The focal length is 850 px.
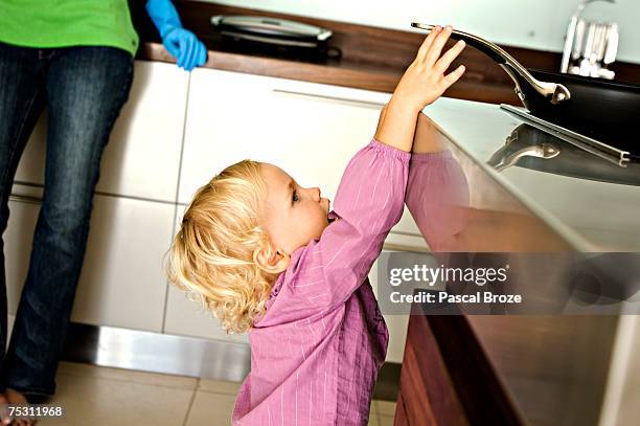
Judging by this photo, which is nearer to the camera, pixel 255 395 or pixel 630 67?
pixel 255 395

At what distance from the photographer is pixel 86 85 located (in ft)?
6.59

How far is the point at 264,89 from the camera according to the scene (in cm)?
226

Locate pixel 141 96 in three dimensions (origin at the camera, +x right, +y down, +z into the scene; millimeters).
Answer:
(-474, -308, 2266)

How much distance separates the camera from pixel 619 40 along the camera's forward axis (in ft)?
8.94

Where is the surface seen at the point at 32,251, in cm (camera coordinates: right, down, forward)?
(-70, 9, 209)

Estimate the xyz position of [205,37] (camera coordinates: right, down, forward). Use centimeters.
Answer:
(-35, -54, 262)

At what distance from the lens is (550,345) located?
0.42 meters

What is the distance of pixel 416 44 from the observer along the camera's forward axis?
270 cm

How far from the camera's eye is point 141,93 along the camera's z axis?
2.27 m

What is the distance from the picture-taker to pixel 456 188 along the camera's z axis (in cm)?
70

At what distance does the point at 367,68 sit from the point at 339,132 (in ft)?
0.83

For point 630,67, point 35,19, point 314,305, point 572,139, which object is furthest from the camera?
point 630,67

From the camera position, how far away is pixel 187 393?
2334mm

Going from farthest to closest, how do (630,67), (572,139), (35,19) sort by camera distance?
(630,67), (35,19), (572,139)

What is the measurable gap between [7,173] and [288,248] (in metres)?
1.06

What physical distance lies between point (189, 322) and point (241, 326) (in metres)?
1.19

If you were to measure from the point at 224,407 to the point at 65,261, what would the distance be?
1.88ft

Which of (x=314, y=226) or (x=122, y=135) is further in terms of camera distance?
(x=122, y=135)

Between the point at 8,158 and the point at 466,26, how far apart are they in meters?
1.49

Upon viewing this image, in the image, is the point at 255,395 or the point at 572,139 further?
the point at 255,395

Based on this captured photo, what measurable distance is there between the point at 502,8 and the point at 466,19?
119 mm

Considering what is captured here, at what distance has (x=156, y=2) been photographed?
2.39m
